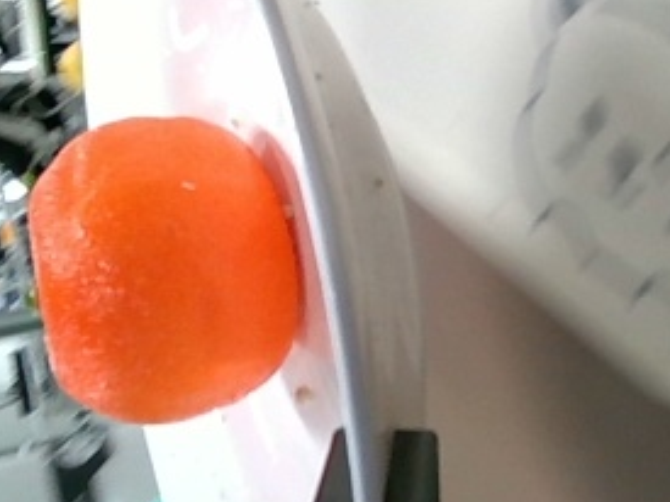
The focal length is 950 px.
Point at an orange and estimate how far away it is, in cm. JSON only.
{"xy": [164, 252], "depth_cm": 19.9}
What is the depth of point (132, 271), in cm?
19.6
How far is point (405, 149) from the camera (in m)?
0.418
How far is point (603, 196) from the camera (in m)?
0.291
